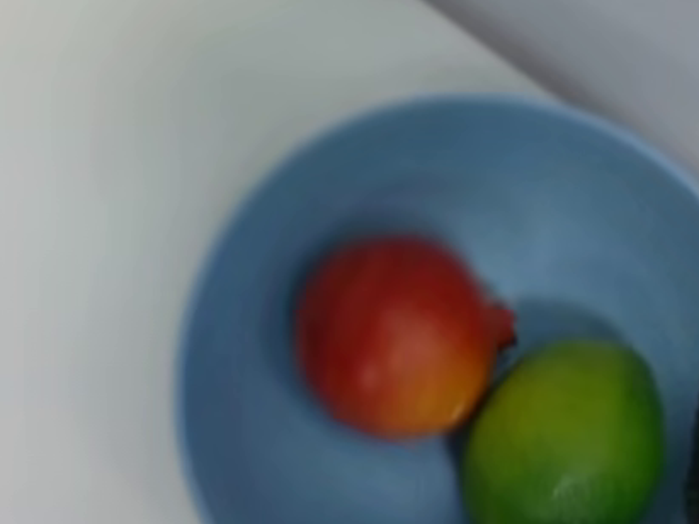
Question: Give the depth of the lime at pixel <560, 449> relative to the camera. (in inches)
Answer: 14 inches

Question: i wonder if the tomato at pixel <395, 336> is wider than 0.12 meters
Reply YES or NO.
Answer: NO

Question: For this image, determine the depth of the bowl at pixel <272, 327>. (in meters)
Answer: 0.42 meters

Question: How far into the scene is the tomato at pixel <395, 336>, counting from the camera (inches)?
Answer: 15 inches

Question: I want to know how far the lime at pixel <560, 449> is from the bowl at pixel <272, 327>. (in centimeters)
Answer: 12 centimeters

